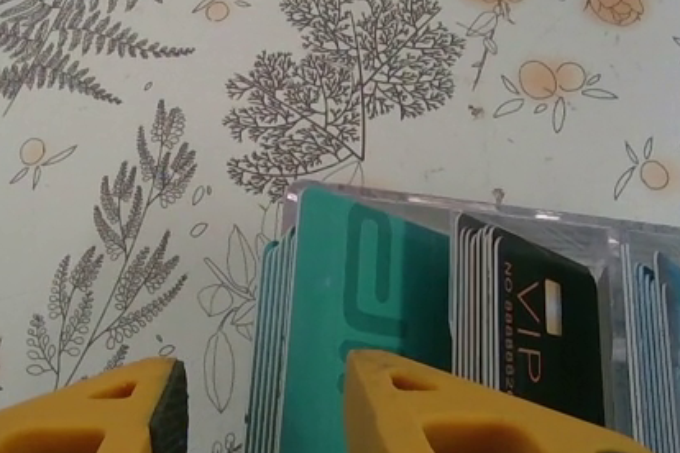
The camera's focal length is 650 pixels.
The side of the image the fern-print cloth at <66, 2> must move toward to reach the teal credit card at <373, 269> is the right.
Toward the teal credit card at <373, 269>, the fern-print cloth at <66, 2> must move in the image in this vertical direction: down.
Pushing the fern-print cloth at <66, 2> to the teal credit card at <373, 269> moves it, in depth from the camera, closer
